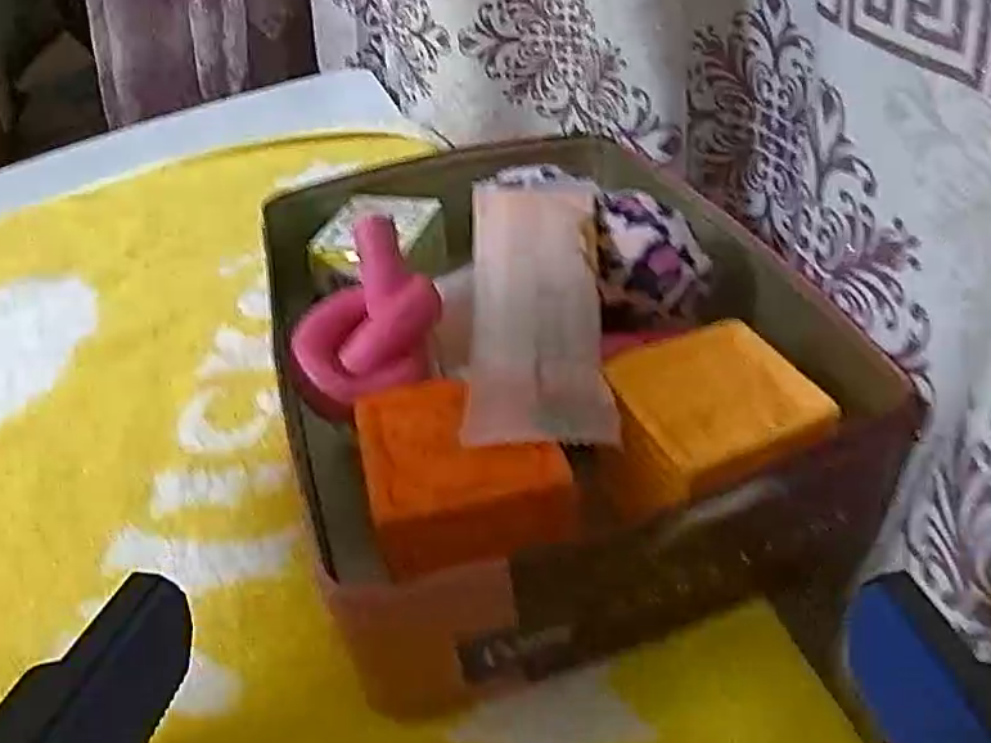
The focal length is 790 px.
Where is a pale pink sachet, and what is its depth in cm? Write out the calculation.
Pixel: (534, 322)
Edge pixels: (471, 311), (599, 311)
Apparent size = 599 − 471 = 128 px
Real size ≈ 3.9 cm
Distance = focal length × real size / apparent size = 790 × 3.9 / 128 = 24.1 cm
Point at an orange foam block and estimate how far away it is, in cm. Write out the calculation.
Pixel: (463, 485)
Edge pixels: (367, 492), (560, 449)
Apparent size = √((560 − 367)² + (492 − 449)²) = 198 px
Real size ≈ 5.2 cm
Distance = focal length × real size / apparent size = 790 × 5.2 / 198 = 20.7 cm
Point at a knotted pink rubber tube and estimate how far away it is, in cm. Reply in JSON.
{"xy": [373, 328], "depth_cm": 26.1}
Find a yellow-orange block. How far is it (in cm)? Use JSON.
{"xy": [714, 411], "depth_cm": 21.6}
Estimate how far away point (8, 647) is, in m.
0.220
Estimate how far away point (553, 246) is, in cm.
25.9
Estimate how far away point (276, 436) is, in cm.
30.4
